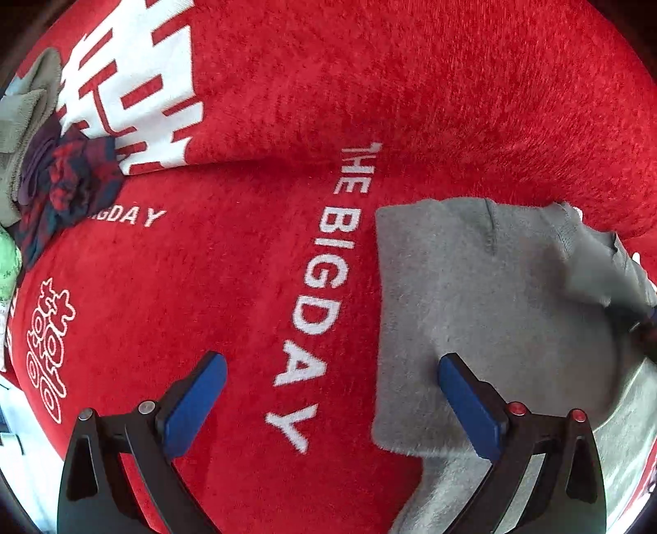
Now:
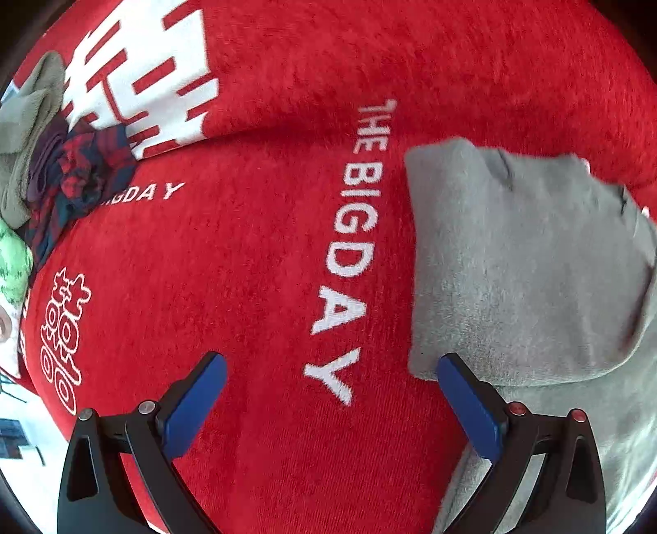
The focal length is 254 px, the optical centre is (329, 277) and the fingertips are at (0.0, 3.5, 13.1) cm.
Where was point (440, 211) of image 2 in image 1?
[402, 276]
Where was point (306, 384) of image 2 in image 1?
[267, 430]
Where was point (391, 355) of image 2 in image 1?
[346, 414]
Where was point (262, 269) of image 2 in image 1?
[232, 313]
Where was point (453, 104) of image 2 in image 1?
[443, 149]
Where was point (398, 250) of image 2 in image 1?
[363, 312]
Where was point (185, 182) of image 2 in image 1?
[166, 209]
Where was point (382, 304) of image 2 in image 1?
[341, 365]
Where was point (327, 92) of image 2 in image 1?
[309, 130]
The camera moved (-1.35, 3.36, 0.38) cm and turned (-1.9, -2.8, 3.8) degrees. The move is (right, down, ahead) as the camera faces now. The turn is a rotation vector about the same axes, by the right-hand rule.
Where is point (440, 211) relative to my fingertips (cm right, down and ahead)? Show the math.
Same point in image 1: (402, 276)
Lens distortion: too large to triangulate
Depth by eye ~ 14.4 cm
Right of the camera ~ 7.0 cm
Down from the camera ~ -4.1 cm
From the fingertips = (right, down, depth) - fingertips = (7.0, -4.1, 14.4) - (0.0, 3.5, 13.1) = (7.0, -7.6, 1.3) cm
If I closed now, would that point be between the fingertips? no
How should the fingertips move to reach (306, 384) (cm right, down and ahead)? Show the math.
Same point in image 1: (267, 430)
Lens distortion: too large to triangulate
Depth by eye ~ 14.3 cm
Right of the camera ~ -1.3 cm
Down from the camera ~ 6.5 cm
From the fingertips = (right, down, depth) - fingertips = (-1.3, 6.5, 14.3) - (0.0, 3.5, 13.1) = (-1.3, 3.0, 1.2) cm
If I closed now, would that point be between the fingertips? no
